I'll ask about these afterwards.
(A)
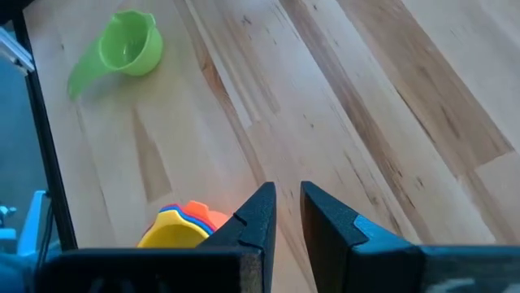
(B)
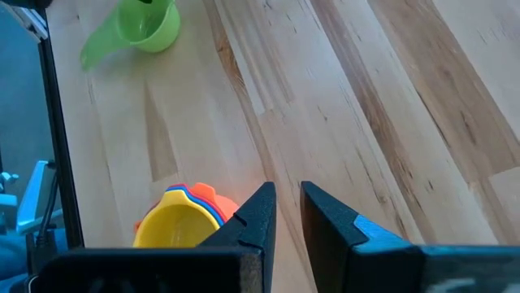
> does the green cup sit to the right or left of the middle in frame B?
Left.
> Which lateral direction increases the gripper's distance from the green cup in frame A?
Right.
